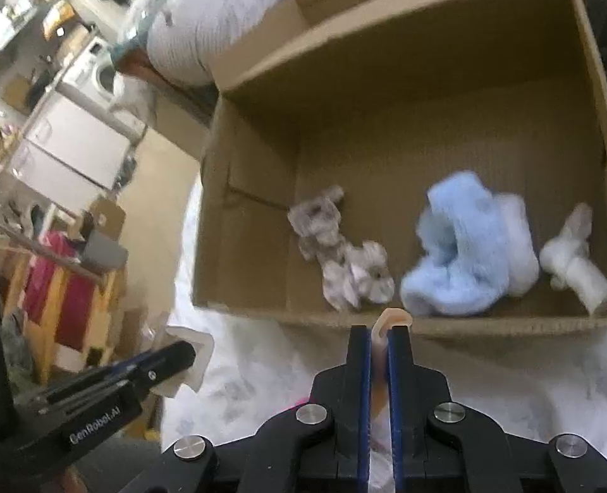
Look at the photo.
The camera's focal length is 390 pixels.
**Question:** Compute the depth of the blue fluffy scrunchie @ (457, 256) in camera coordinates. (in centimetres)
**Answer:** 21.9 centimetres from the camera.

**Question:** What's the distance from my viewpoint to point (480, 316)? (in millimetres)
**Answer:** I'd estimate 220 millimetres.

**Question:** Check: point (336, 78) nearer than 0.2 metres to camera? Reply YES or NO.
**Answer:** NO

